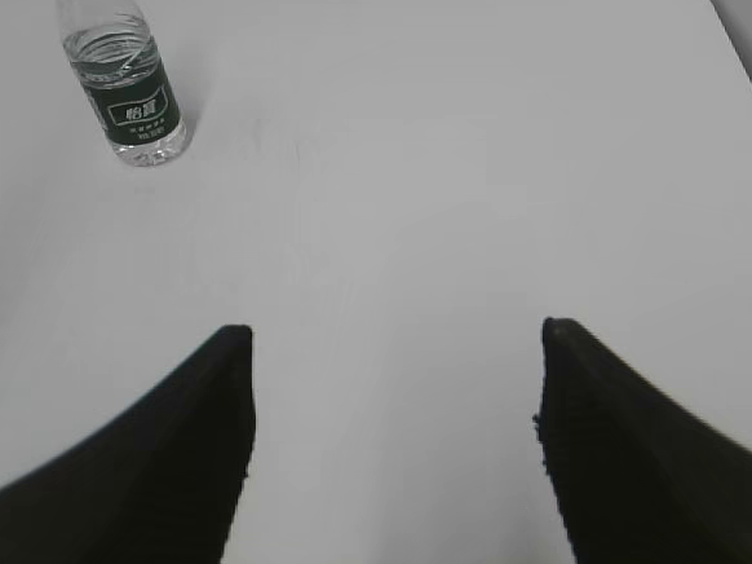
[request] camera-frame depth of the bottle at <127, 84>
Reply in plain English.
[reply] 0.434 metres from the camera.
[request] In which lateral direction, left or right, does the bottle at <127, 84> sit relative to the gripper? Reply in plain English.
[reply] Left!
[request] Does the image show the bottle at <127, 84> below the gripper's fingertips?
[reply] No.
